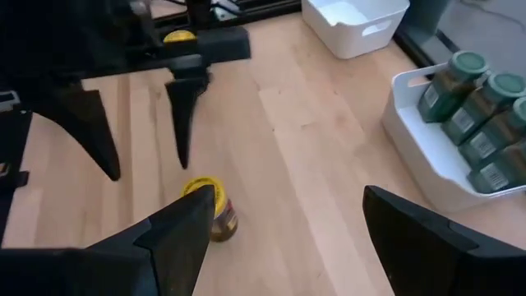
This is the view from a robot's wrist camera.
- Image-space vertical direction needed to move the white tray at [445, 182] onto the green-lidded spice jar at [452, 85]: up or down?
= up
- Need to move the gripper away from the green-lidded spice jar — which way sideways should it go?
= left
- Picture the camera frozen in place: which way must the white tray at [445, 182] move to reach the horizontal centre of the image?
= left
